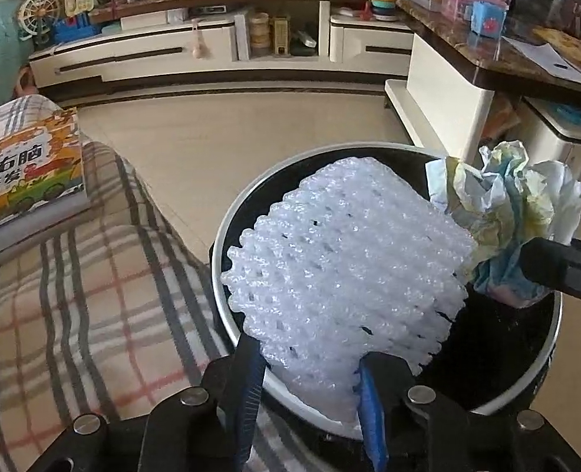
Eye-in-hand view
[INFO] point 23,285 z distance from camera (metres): 0.176
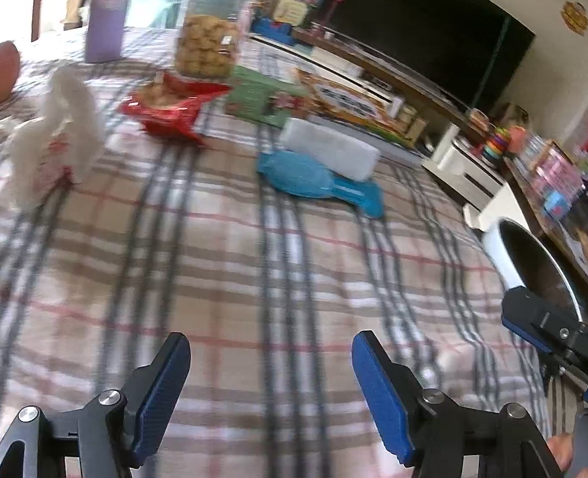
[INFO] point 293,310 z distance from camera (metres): 0.165
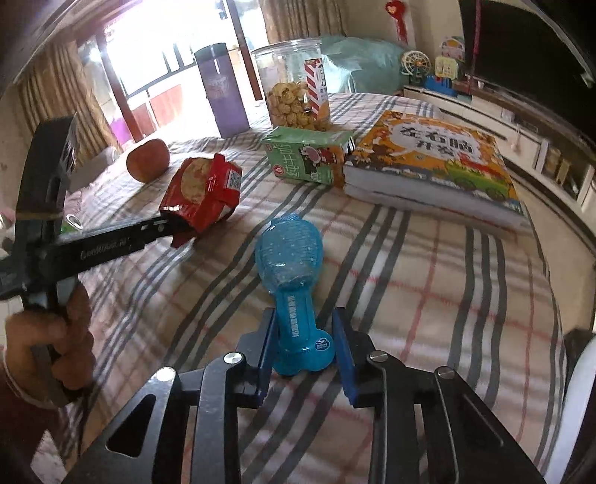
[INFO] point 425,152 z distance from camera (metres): 0.173
